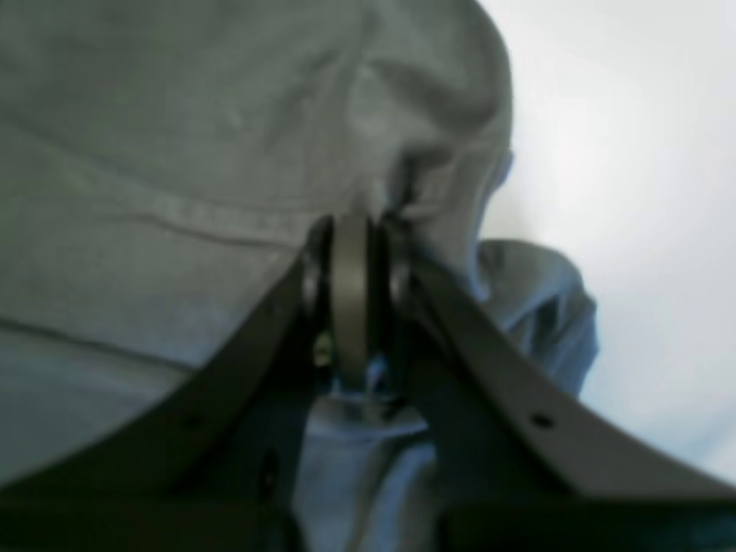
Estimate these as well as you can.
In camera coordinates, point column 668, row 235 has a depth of 19 centimeters.
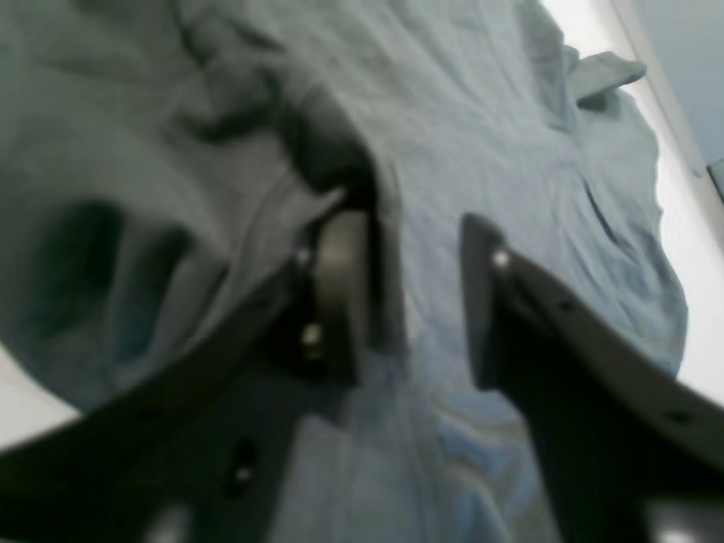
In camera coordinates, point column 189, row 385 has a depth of 7 centimeters.
